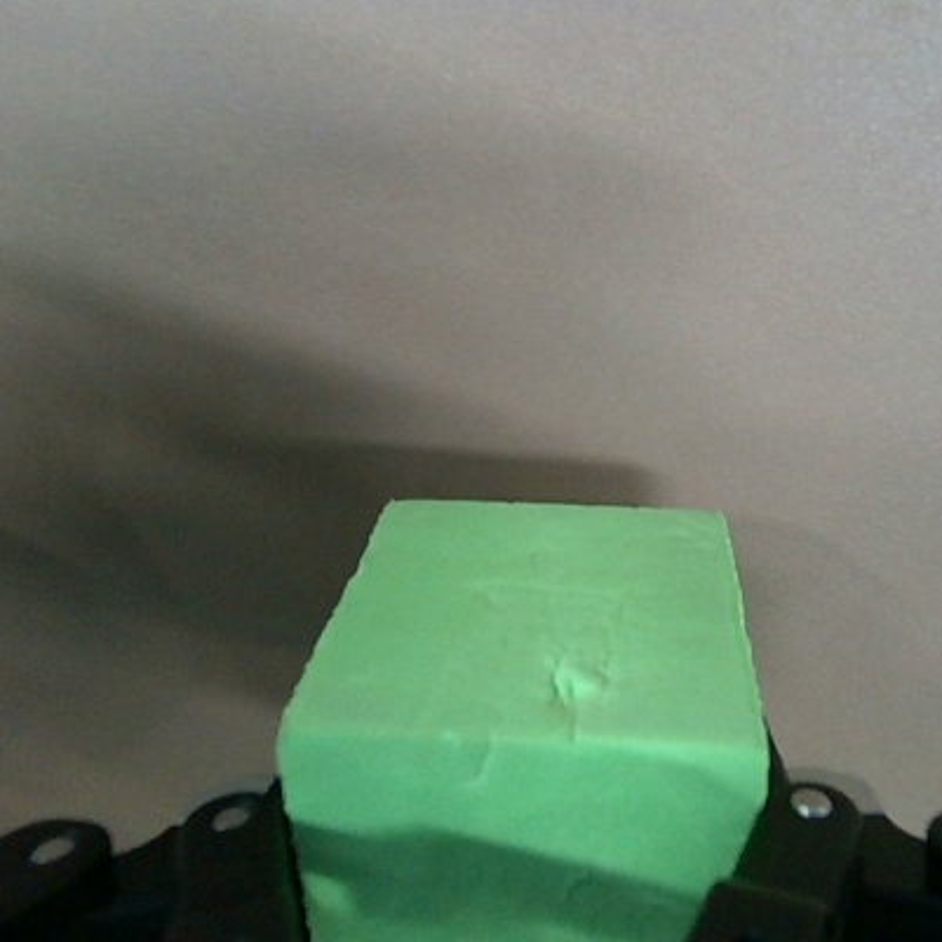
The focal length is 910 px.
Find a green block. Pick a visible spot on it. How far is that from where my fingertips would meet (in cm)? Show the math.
Where the fingertips would meet: pixel (546, 712), depth: about 16.4 cm
Green block: pixel (525, 743), depth: about 10.8 cm
Forward = object depth - fingertip depth = 10.8 - 16.4 = -5.6 cm
Right of the fingertips: about 0.1 cm
Down from the fingertips: about -1.7 cm
Total distance = sqrt(forward^2 + right^2 + down^2) = sqrt((-5.6)^2 + 0.1^2 + (-1.7)^2) = 5.9 cm
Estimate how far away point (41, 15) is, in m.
0.17
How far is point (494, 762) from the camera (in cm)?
10.9
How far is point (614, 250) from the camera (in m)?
0.17
